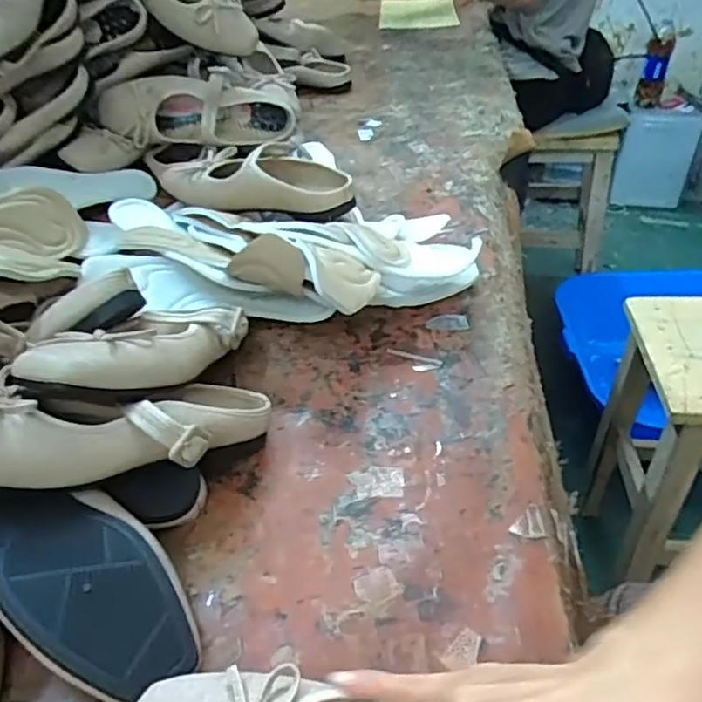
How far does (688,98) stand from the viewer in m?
2.126

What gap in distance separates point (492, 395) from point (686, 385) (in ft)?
1.385

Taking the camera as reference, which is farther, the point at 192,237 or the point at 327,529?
the point at 192,237

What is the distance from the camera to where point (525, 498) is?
1.467 ft

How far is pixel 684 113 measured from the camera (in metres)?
2.039

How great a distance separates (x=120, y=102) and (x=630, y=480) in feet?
3.095

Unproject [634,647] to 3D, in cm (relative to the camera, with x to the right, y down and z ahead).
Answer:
(11.5, 12.1, 26.3)

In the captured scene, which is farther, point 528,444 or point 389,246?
point 389,246

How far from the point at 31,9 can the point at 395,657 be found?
0.732 meters

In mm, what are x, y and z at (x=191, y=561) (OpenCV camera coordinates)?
(-105, 138, 424)

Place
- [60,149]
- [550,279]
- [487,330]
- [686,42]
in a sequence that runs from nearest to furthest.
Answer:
[487,330], [60,149], [550,279], [686,42]

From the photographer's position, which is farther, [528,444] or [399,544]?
[528,444]

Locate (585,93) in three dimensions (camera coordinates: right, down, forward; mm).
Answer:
(483, -529, 1325)

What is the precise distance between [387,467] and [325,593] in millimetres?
108

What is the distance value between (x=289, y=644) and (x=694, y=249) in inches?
82.34

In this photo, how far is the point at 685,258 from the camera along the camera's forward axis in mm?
2058

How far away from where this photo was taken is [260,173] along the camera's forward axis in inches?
26.45

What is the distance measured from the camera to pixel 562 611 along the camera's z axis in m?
0.383

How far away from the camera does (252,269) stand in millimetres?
566

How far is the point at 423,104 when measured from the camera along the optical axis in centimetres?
100.8

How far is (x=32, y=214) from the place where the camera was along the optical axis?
653 millimetres

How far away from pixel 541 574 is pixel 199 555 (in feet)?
0.725

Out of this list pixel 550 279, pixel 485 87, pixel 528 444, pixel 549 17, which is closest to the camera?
pixel 528 444
